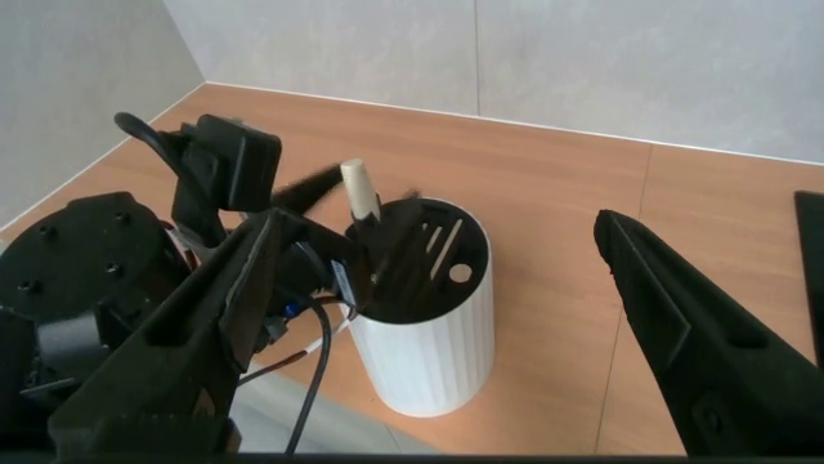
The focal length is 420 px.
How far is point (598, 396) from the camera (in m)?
0.468
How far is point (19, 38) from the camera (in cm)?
76.5
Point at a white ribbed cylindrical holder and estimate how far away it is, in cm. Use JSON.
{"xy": [428, 358], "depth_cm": 38.7}
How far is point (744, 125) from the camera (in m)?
0.616
